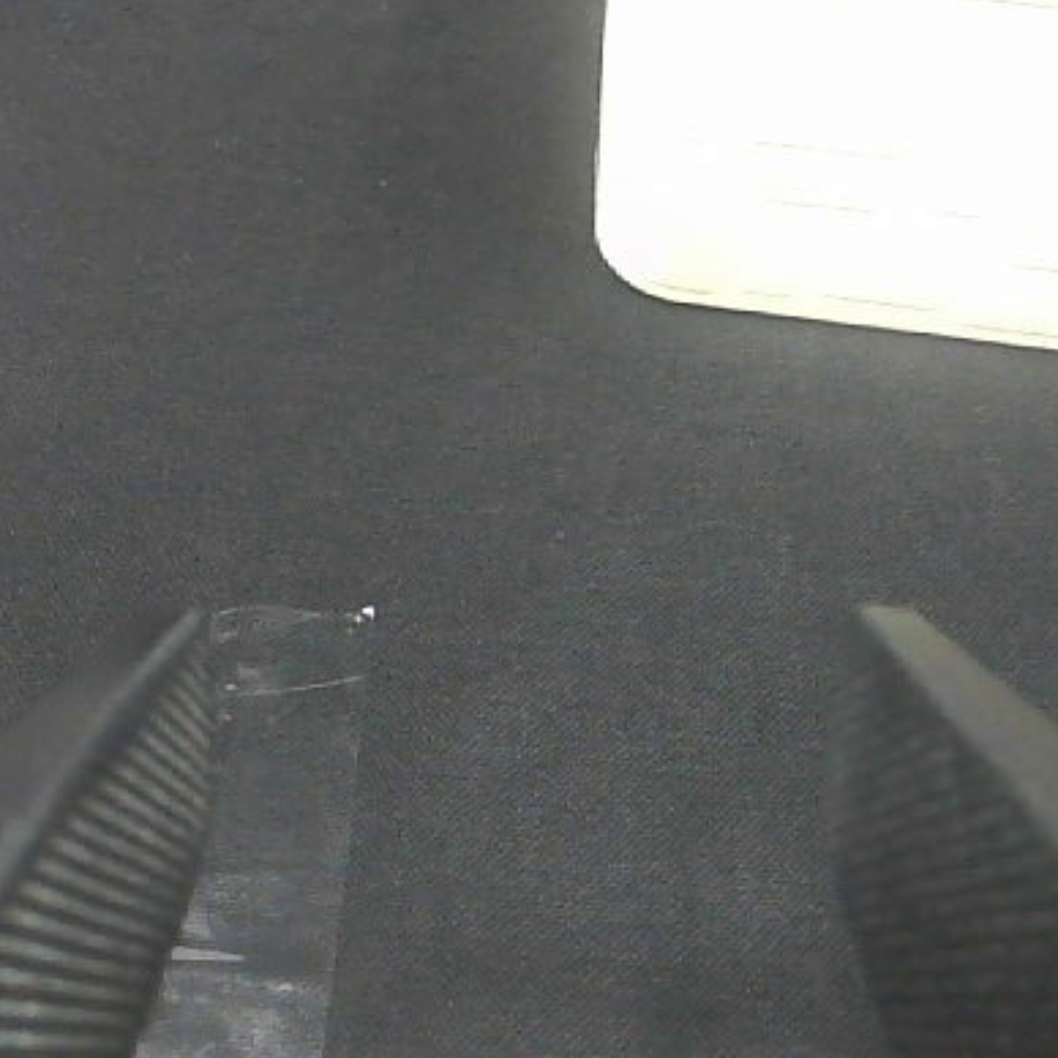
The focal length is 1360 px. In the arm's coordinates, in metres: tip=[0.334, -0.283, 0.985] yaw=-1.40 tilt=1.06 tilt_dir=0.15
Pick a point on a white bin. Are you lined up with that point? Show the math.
White bin: pixel (931, 104)
Spot straight below the gripper: below the image
Gap right in the image: about 0.124 m
Gap up in the image: about 0.243 m
Image right, in the arm's axes = (cos(yaw), sin(yaw)) = (cos(-1.40), sin(-1.40)) = (0.170, -0.985)
Image up, in the arm's axes = (-sin(yaw), cos(yaw)) = (0.985, 0.170)
Move = gap right * image right + gap up * image up = 0.124 * (0.170, -0.985) + 0.243 * (0.985, 0.170) = (0.260, -0.081) m
New position = tip + move = (0.334, -0.283) + (0.260, -0.081) = (0.594, -0.364) m
Length of the move = sqrt(0.260^2 + (-0.081)^2) = 0.272 m
Lined up (within 0.02 m)? 0.272 >= 0.02, so no
